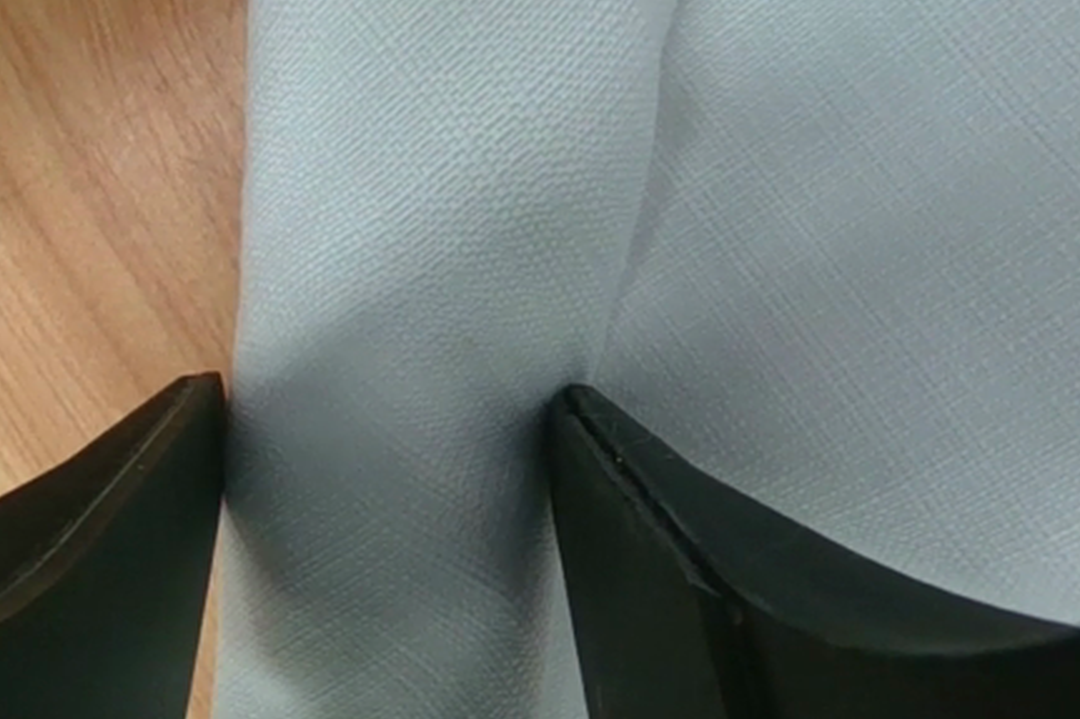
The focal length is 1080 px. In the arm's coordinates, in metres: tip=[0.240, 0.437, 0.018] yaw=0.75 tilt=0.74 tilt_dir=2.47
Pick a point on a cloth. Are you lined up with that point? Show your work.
Cloth: pixel (863, 31)
Where the gripper would land if lowered vertically: (391, 408)
Offset right in the image: about 0.061 m
Offset up in the image: about 0.051 m
Image right, in the arm's axes = (cos(yaw), sin(yaw)) = (cos(0.75), sin(0.75)) = (0.732, 0.682)
Image up, in the arm's axes = (-sin(yaw), cos(yaw)) = (-0.682, 0.732)
Move = offset right * image right + offset up * image up = 0.061 * (0.732, 0.682) + 0.051 * (-0.682, 0.732) = (0.010, 0.079) m
Goal = tip + move = (0.240, 0.437) + (0.010, 0.079) = (0.250, 0.516) m
Distance to move = sqrt(0.010^2 + 0.079^2) = 0.080 m
Lined up (within 0.02 m)? 0.080 >= 0.02, so no
